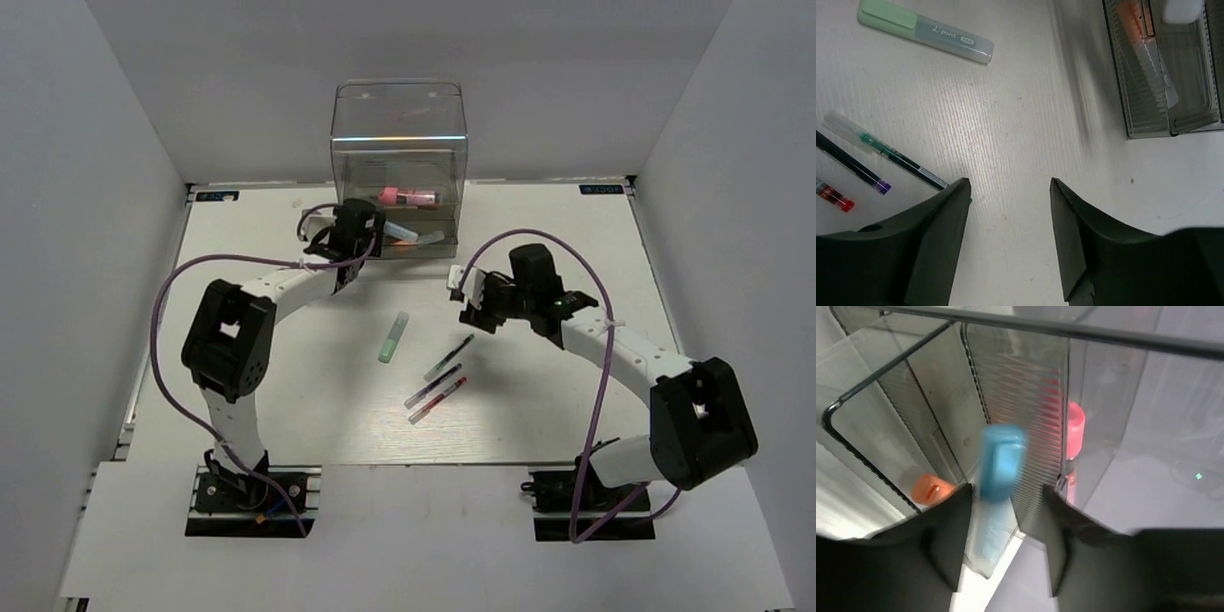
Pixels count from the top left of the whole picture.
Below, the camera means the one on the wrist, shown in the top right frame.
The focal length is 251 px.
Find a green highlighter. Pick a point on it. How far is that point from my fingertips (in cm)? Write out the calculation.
Where the fingertips would meet: pixel (1009, 184), depth ≈ 14.9 cm
Green highlighter: pixel (924, 31), depth ≈ 22.5 cm
Ahead = object depth − fingertip depth = 22.5 − 14.9 = 7.6 cm
Right of the fingertips ≈ -8.0 cm
Down from the fingertips ≈ -13.1 cm
Total distance = √(ahead² + right² + down²) = √(7.6² + (-8.0)² + (-13.1)²) = 17.1 cm
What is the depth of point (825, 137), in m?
0.20
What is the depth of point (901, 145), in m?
0.23
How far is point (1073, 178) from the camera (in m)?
0.29
